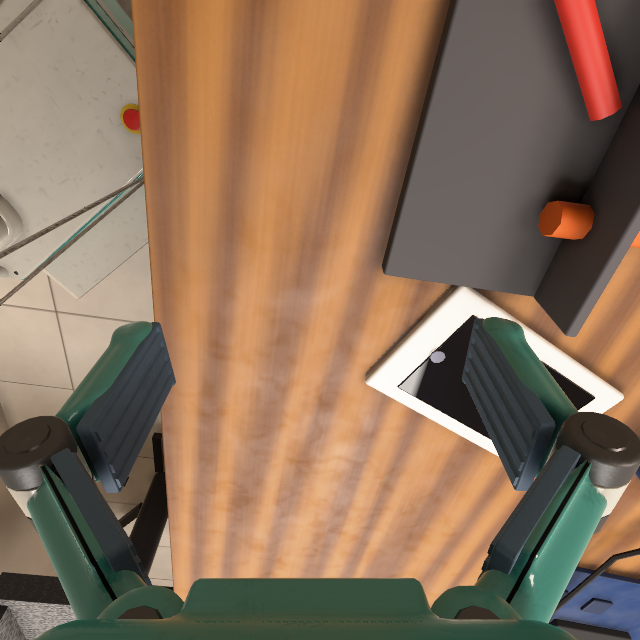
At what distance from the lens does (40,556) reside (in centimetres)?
178.0

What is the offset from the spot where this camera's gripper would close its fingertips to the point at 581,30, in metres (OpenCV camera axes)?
(0.130, -0.152, 0.070)

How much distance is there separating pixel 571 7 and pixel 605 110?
55mm

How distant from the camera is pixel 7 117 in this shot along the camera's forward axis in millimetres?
716

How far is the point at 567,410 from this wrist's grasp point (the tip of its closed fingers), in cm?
7.1

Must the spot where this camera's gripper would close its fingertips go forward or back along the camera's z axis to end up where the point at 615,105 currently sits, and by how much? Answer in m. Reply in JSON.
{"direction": "forward", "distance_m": 0.087}

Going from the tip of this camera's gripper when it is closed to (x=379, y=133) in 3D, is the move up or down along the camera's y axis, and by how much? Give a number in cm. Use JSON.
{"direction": "up", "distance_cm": 12.6}

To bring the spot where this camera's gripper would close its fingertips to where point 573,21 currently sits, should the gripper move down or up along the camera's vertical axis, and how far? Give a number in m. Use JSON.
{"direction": "up", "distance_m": 0.156}

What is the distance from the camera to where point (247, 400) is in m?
0.384

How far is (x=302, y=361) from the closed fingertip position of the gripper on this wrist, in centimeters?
22.5

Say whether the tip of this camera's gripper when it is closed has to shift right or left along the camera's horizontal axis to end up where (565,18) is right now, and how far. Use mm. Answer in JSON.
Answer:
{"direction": "right", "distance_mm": 122}

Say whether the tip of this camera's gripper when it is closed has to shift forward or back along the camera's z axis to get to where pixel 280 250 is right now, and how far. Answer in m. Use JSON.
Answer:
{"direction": "forward", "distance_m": 0.167}

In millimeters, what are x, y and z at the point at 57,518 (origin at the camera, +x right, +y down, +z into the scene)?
(-51, 38, 81)

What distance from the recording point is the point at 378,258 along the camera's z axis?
12.04 inches

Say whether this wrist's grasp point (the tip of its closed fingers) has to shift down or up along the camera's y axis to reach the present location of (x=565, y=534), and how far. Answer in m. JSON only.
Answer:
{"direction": "down", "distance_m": 0.030}

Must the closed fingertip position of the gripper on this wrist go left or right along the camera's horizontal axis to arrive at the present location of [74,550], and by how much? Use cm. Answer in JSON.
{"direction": "left", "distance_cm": 4.3}

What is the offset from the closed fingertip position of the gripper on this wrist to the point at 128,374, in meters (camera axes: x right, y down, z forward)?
(-0.050, 0.005, -0.026)

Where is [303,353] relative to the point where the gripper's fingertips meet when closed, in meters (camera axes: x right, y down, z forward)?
(-0.013, 0.019, 0.218)
